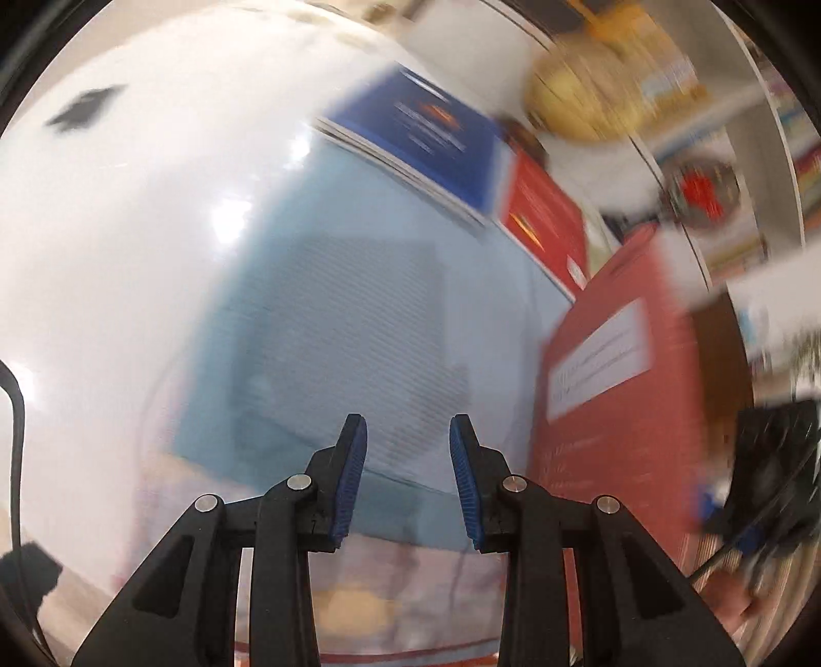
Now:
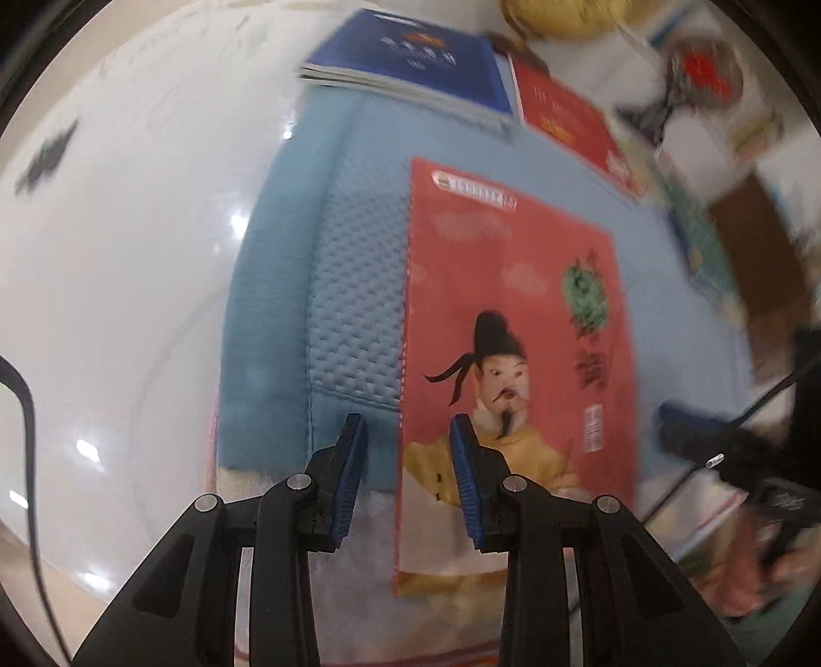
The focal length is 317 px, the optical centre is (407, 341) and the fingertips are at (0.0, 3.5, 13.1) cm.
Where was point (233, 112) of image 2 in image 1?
[252, 143]
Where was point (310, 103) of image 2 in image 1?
[316, 160]
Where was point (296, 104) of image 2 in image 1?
[305, 156]
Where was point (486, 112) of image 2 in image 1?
[466, 206]
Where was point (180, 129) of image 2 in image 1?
[205, 139]
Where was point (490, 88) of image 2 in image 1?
[480, 182]
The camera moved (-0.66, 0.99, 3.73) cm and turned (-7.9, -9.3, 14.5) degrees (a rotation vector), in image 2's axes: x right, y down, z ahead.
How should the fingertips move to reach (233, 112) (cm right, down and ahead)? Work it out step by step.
Match in image 1: (252, 143)
Lens distortion: too large to triangulate
Depth by eye ~ 14.8 cm
Right of the camera ~ -11.8 cm
Down from the camera ~ -15.6 cm
From the fingertips = (right, down, depth) - fingertips = (-11.8, -15.6, 14.8) - (0.0, 3.5, 13.1) = (-11.8, -19.1, 1.7) cm
Between the fingers? no
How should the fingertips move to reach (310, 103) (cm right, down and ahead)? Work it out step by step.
Match in image 1: (316, 160)
Lens distortion: too large to triangulate
Depth by eye ~ 16.0 cm
Right of the camera ~ -6.5 cm
Down from the camera ~ -15.9 cm
From the fingertips = (right, down, depth) - fingertips = (-6.5, -15.9, 16.0) - (0.0, 3.5, 13.1) = (-6.5, -19.4, 2.9) cm
Between the fingers? no
